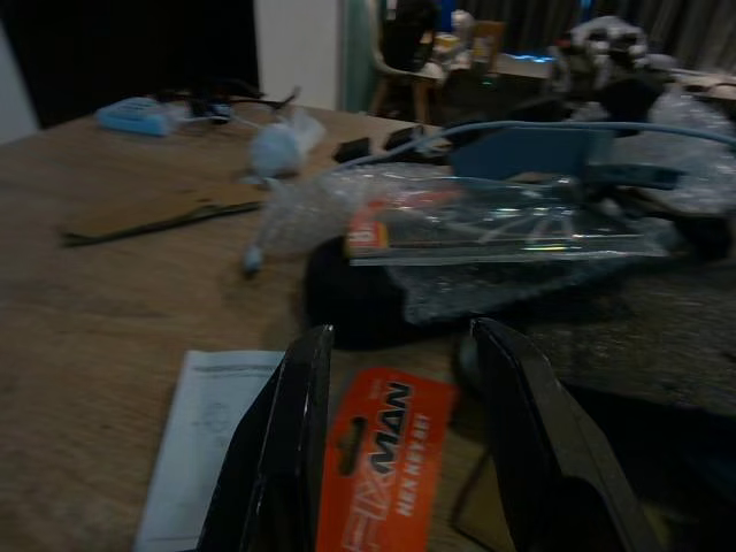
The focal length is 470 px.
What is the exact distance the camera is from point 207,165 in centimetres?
44.9

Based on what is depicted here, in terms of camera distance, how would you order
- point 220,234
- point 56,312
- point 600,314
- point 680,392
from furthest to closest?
point 220,234 → point 56,312 → point 600,314 → point 680,392

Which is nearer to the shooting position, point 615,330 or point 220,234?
point 615,330

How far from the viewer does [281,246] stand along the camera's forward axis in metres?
0.306

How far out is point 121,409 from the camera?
205mm

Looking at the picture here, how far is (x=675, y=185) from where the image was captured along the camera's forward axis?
0.215 meters

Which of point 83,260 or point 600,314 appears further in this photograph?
point 83,260

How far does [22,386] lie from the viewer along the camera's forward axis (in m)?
0.213

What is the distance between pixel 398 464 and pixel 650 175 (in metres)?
0.176

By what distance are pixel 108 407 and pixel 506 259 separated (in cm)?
18.4

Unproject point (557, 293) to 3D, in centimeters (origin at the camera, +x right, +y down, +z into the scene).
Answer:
(8.5, 1.1, 20.8)

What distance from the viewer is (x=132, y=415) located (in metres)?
0.203

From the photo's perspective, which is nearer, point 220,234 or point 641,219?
point 641,219

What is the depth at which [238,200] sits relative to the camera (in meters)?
0.372

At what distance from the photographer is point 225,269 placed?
11.91 inches

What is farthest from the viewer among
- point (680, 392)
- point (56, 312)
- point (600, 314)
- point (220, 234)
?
point (220, 234)

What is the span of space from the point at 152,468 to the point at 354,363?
99 mm

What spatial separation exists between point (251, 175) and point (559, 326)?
0.328m

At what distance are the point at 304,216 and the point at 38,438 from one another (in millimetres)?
174

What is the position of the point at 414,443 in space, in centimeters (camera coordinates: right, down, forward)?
(2.0, 7.1, 19.3)

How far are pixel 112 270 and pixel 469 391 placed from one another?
22.4cm

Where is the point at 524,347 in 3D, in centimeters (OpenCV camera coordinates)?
(3.1, 1.5, 9.1)

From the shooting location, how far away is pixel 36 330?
24.3 centimetres
